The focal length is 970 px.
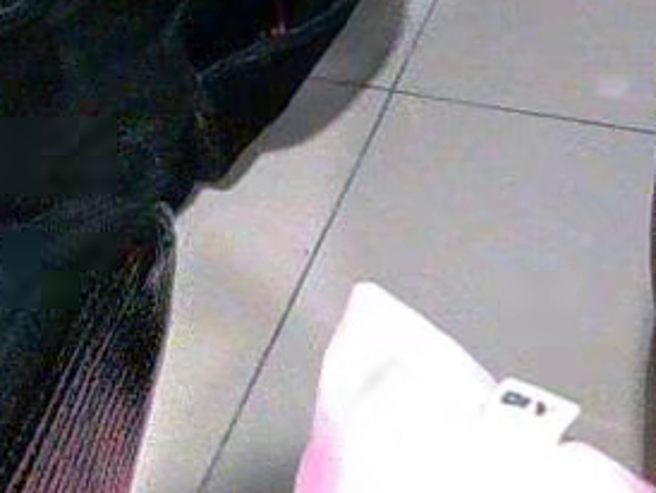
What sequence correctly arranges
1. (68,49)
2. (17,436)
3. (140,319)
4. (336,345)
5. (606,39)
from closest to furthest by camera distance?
(17,436) → (140,319) → (336,345) → (68,49) → (606,39)

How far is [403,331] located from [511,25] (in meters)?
0.619

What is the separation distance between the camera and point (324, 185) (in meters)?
0.801

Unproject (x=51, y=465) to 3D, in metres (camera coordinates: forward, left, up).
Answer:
(0.072, 0.019, -0.015)

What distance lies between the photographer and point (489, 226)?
74.9 cm

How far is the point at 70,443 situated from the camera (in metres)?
0.076

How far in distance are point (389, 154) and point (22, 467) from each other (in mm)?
755

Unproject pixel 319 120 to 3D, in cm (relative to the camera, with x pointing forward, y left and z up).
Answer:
(85.0, 0.7, 11.1)

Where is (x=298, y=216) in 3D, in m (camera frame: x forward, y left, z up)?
(0.786, 0.023, 0.025)

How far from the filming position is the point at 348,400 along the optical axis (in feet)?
1.063

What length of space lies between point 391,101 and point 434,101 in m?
0.039

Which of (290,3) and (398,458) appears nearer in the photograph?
(398,458)

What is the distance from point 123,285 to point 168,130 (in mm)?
670

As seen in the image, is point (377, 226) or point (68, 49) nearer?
point (68, 49)

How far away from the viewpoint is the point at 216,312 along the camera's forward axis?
740mm

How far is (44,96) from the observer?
0.663 m

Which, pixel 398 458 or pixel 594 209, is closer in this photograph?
pixel 398 458

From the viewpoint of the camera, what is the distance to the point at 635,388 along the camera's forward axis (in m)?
0.644

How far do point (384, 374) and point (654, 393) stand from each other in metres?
0.380

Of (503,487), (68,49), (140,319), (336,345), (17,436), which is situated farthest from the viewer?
(68,49)

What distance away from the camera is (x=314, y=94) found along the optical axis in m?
0.872

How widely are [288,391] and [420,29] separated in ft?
1.287

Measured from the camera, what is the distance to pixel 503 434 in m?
0.267
